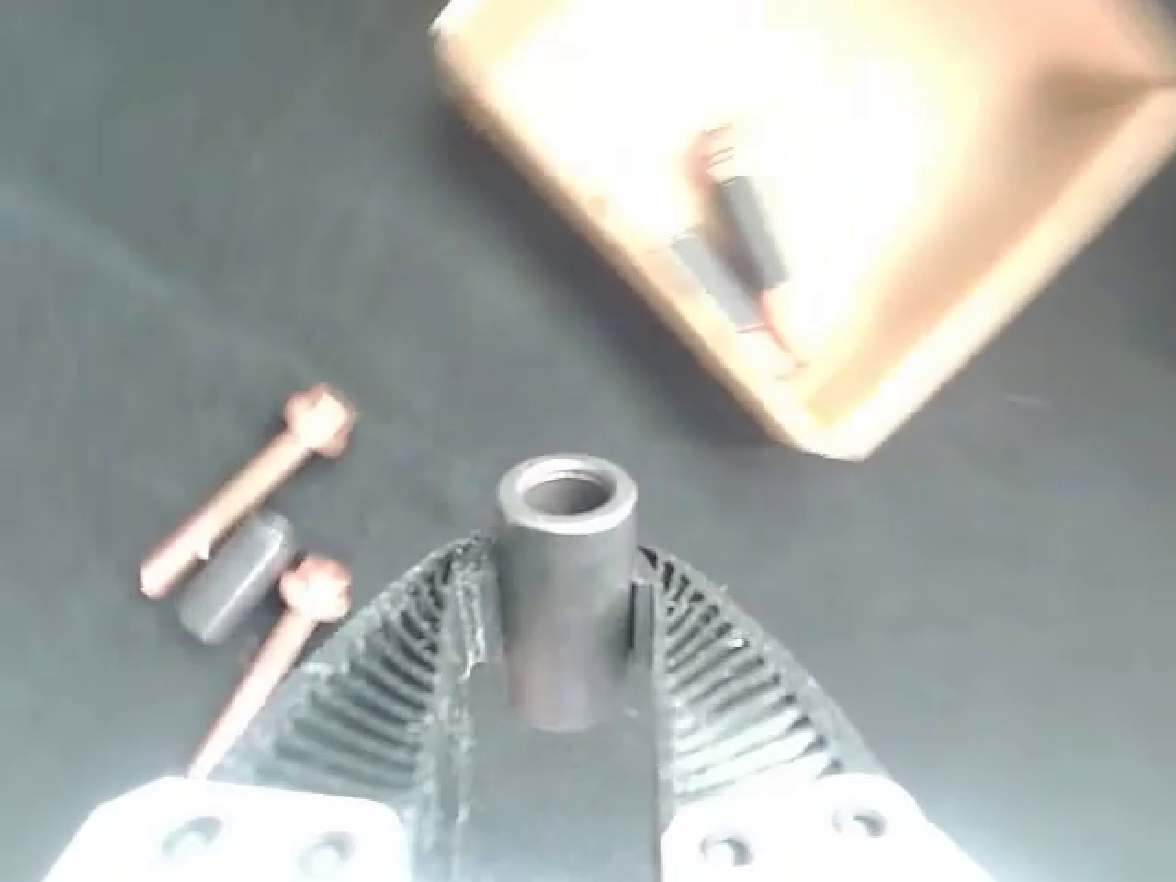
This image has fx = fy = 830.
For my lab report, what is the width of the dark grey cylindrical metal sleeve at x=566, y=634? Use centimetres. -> About 1.9 cm, judging by the image.
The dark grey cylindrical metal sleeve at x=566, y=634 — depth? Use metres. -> 0.119 m, roughly.
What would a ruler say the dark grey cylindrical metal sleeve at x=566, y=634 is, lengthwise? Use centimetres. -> It comes to about 4.2 cm.
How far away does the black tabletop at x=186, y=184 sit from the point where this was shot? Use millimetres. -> Roughly 252 mm from the viewpoint.
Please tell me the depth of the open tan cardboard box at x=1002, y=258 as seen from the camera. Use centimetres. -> 24.0 cm.
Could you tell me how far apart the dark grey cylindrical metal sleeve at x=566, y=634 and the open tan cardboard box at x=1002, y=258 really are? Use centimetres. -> I'd say 18.9 cm.
